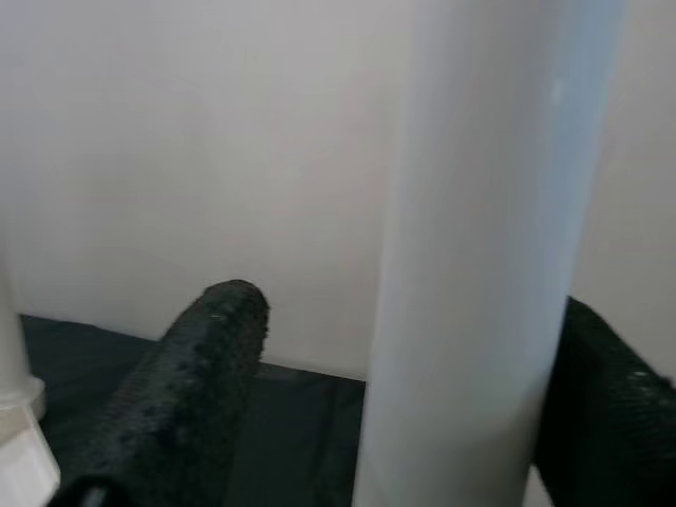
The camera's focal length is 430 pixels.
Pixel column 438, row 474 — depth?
Around 0.071 m

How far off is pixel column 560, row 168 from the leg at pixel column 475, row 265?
Around 0.018 m

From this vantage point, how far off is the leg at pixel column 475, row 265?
Around 0.062 m

